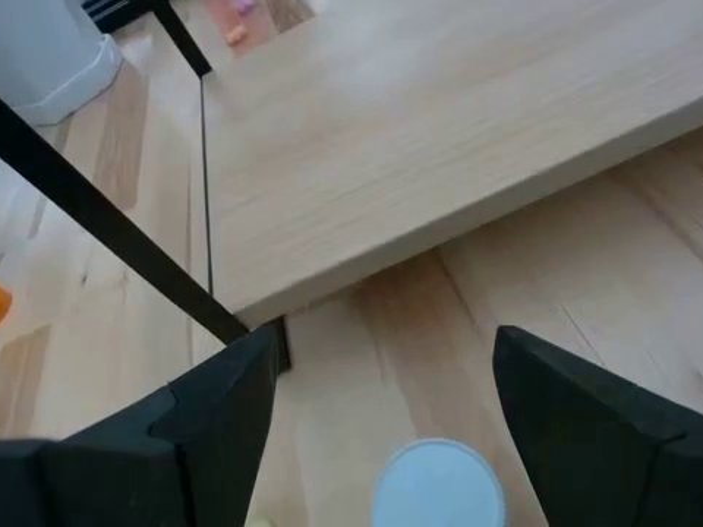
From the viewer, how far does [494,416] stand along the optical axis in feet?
0.518

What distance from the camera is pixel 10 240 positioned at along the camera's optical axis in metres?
0.364

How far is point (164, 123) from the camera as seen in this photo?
15.17 inches

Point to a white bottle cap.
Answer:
(438, 483)

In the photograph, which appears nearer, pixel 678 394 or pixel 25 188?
pixel 678 394

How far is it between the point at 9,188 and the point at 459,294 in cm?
43.3

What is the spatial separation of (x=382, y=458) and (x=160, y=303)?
0.153 metres

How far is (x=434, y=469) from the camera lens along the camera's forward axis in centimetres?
10.3

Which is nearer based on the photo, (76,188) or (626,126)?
(76,188)

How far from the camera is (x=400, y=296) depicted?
0.198 metres

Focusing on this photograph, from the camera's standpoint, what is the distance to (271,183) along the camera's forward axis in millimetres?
203

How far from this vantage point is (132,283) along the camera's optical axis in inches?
10.81

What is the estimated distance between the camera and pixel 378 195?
0.570 ft

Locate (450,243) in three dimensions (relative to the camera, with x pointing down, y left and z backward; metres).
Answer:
(-0.008, -0.042, -0.205)

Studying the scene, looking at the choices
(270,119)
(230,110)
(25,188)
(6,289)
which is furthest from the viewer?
(25,188)

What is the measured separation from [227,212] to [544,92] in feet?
0.434

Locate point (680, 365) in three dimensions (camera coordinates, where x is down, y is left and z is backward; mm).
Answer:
(31, -101, -147)

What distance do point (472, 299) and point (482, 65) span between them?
0.097 m
